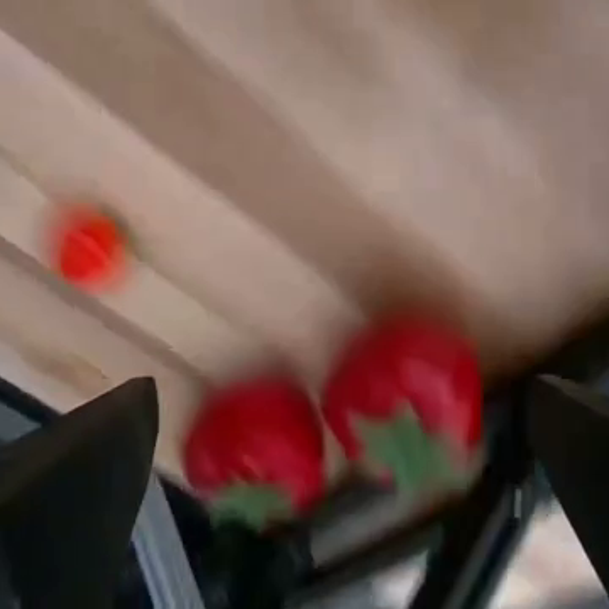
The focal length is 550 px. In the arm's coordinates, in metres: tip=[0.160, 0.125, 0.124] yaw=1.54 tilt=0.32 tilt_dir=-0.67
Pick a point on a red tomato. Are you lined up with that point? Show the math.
Red tomato: at (254, 440)
Where the gripper would land: (396, 162)
Error right in the picture: about -0.048 m
Error up in the picture: about -0.114 m
Picture right, in the arm's axes = (cos(yaw), sin(yaw)) = (cos(1.54), sin(1.54)) = (0.031, 1.000)
Picture up, in the arm's axes = (-sin(yaw), cos(yaw)) = (-1.000, 0.031)
Move = error right * picture right + error up * picture up = -0.048 * (0.031, 1.000) + (-0.114) * (-1.000, 0.031) = (0.113, -0.052) m
Goal = tip + move = (0.160, 0.125) + (0.113, -0.052) = (0.273, 0.073) m
Length of the move = sqrt(0.113^2 + (-0.052)^2) = 0.124 m
Lined up (within 0.02 m)? 0.124 >= 0.02, so no
